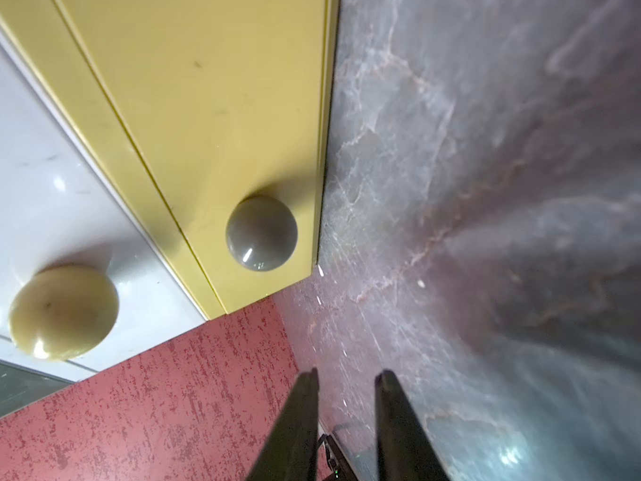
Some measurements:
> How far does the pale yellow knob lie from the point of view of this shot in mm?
98 millimeters
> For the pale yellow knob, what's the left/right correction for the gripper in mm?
87 millimeters to the left
